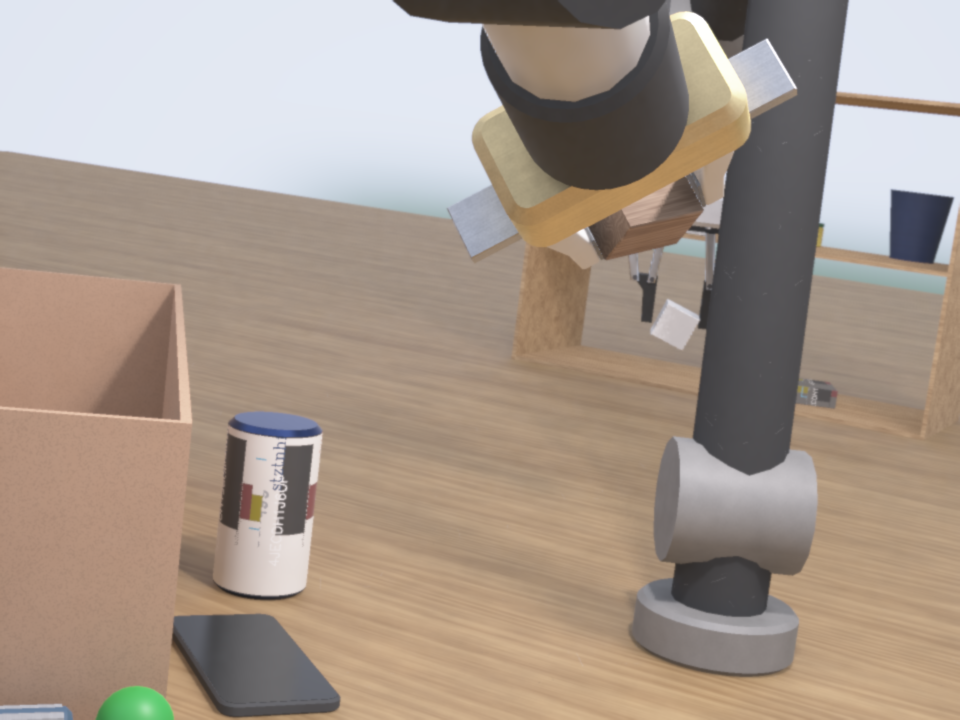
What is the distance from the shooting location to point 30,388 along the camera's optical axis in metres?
1.35

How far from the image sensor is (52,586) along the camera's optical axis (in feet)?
2.57

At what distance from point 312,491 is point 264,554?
55 mm

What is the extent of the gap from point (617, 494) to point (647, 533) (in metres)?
0.14

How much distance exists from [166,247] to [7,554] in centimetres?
268.8

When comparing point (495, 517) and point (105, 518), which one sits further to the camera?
point (495, 517)

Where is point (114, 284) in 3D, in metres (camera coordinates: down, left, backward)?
(-0.068, 0.328, -1.346)

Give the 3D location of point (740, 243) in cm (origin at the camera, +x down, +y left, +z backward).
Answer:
(-7.8, -17.5, -100.8)

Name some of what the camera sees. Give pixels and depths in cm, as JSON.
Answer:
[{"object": "can", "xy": [267, 505], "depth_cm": 103.0}]

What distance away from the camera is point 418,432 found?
1.69 meters

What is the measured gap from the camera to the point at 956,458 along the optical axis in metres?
1.94

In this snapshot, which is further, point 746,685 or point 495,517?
point 495,517

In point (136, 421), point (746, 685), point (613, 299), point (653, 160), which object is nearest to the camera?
point (653, 160)

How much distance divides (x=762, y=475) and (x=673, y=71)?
59.4cm

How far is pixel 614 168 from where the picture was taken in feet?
1.57

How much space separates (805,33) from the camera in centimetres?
99.0

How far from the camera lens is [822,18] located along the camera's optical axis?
0.99m

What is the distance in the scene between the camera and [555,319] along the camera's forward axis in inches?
96.18
